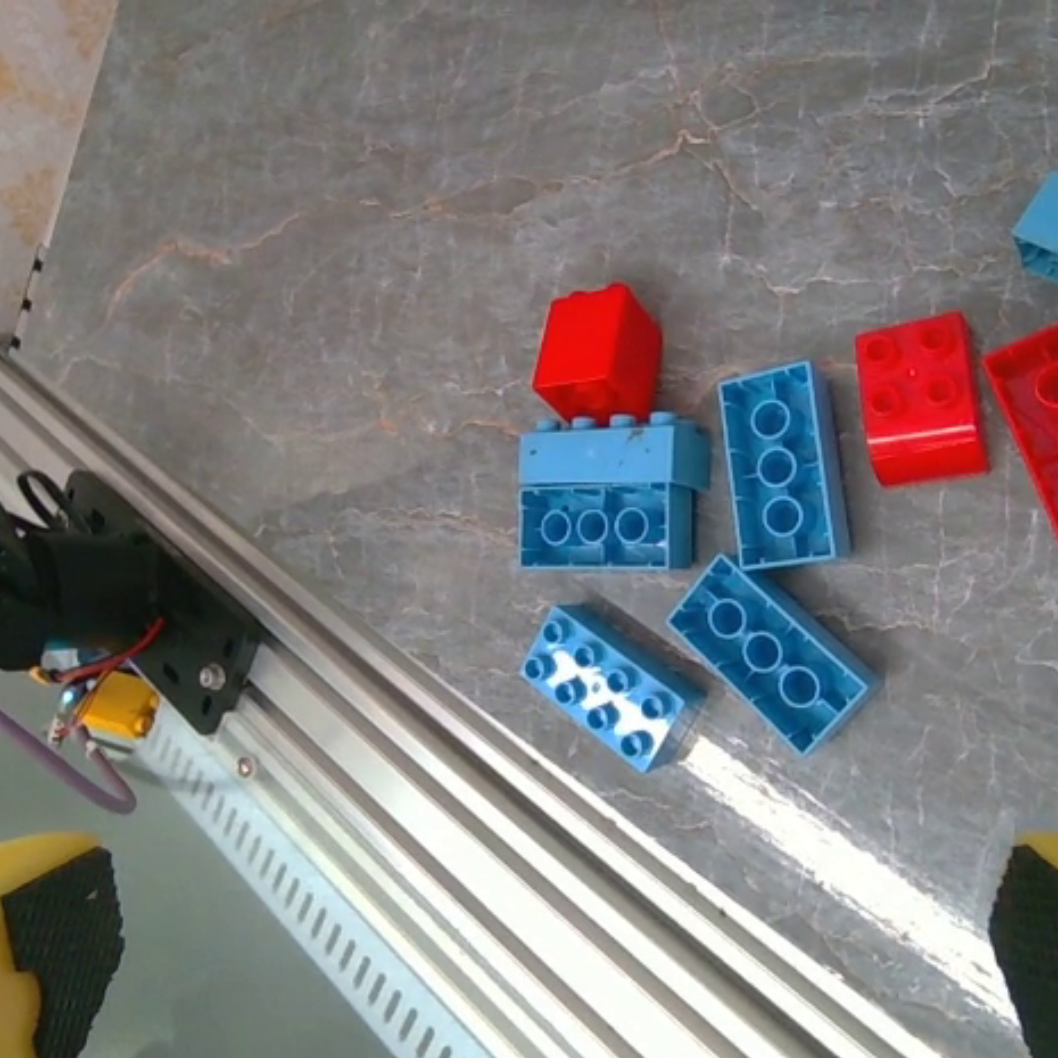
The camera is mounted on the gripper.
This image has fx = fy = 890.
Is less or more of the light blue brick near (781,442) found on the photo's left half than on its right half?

Less.

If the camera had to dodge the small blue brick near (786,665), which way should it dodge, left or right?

Left.

